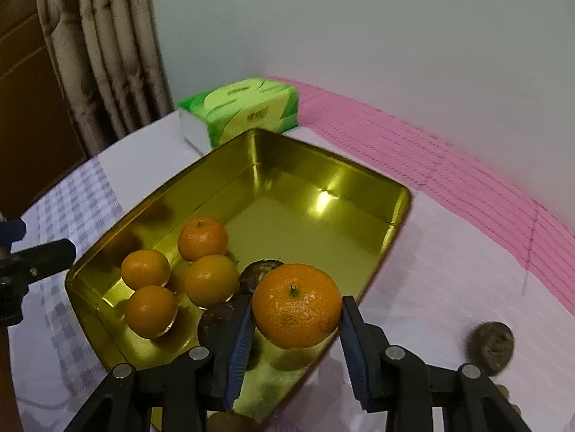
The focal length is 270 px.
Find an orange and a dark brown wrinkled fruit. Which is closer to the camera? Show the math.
Orange: pixel (296, 301), depth ~ 10.1 cm
Dark brown wrinkled fruit: pixel (255, 270), depth ~ 18.3 cm
Compare the depths: 10.1 < 18.3
Answer: orange
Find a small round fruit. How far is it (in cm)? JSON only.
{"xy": [151, 307], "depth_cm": 15.4}
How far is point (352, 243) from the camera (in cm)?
22.4
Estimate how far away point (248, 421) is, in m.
0.136
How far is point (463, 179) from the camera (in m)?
0.286
